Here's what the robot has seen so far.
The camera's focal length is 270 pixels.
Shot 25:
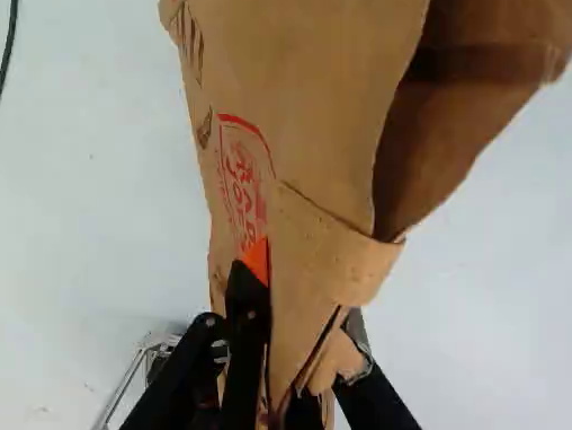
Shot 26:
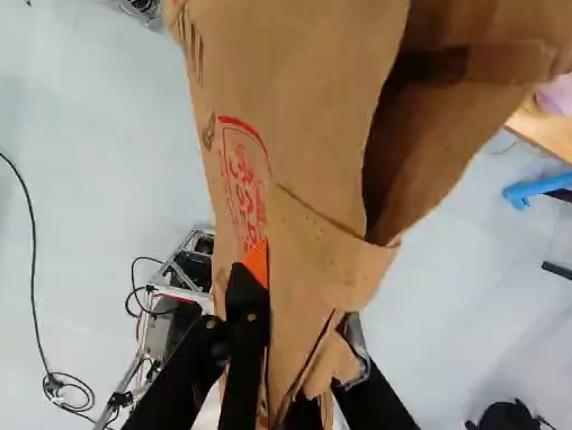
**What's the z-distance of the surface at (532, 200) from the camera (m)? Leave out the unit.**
1.378

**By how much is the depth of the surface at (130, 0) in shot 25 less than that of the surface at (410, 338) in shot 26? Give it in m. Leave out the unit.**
1.099

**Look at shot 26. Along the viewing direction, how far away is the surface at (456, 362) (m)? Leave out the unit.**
1.643

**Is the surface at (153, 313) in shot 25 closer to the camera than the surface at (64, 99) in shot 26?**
Yes.

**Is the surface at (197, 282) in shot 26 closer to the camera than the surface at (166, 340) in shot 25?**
No.

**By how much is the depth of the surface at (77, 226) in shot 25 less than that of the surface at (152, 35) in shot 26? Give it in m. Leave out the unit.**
0.402

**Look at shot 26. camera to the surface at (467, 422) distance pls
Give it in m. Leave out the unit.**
1.792

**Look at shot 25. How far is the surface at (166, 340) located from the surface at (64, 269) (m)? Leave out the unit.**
0.334

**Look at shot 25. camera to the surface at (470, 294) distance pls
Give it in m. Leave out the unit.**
0.731

